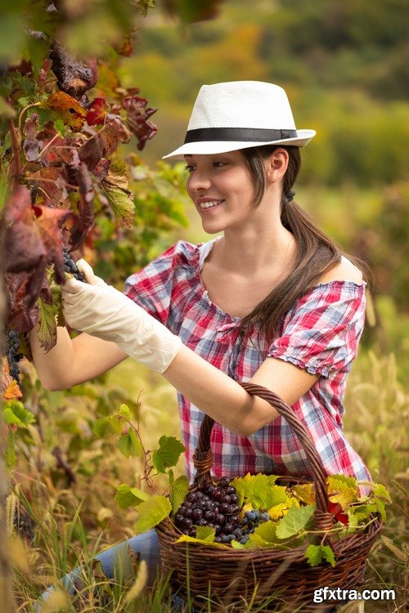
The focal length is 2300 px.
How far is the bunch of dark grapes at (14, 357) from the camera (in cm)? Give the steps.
Opposite edges: (10, 330), (18, 383)
Actual size: about 8.8 cm
Size in pixels = sqrt((18 - 10)^2 + (383 - 330)^2) = 54 px
Distance = focal length * actual size / size in pixels = 2300 * 8.8 / 54 = 374.8 cm
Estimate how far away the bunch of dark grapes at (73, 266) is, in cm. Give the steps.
Opposite edges: (63, 247), (84, 282)
Actual size: about 6.4 cm
Size in pixels = sqrt((84 - 63)^2 + (282 - 247)^2) = 41 px
Distance = focal length * actual size / size in pixels = 2300 * 6.4 / 41 = 359.0 cm
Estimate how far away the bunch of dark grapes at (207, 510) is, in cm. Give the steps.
Opposite edges: (174, 515), (240, 515)
Actual size: about 10.7 cm
Size in pixels = 240 - 174 = 66 px
Distance = focal length * actual size / size in pixels = 2300 * 10.7 / 66 = 372.9 cm
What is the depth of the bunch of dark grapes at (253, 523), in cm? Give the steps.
Opposite edges: (267, 513), (239, 542)
Actual size: about 6.6 cm
Size in pixels = sqrt((267 - 239)^2 + (542 - 513)^2) = 40 px
Distance = focal length * actual size / size in pixels = 2300 * 6.6 / 40 = 379.5 cm
